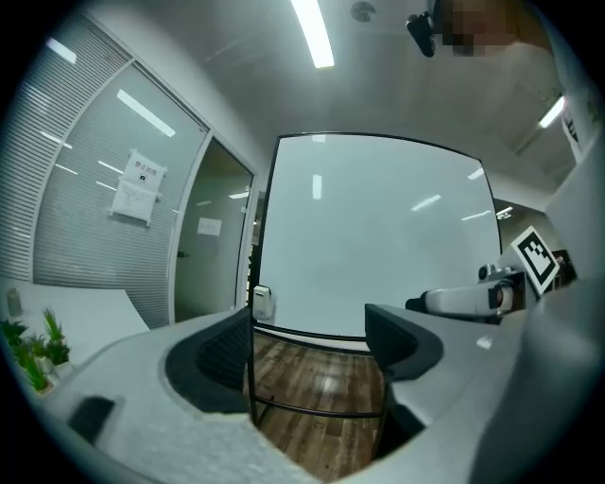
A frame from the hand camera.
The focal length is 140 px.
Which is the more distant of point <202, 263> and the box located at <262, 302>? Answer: Point <202, 263>
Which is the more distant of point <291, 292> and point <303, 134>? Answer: Point <303, 134>
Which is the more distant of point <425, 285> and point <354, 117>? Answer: Point <354, 117>
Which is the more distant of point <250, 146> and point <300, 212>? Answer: Point <250, 146>
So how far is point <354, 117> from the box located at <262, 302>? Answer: 246.4 cm
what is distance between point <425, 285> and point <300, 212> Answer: 56.2 cm
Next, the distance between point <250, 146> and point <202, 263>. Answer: 167.9 cm
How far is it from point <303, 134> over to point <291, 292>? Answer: 72.3 cm
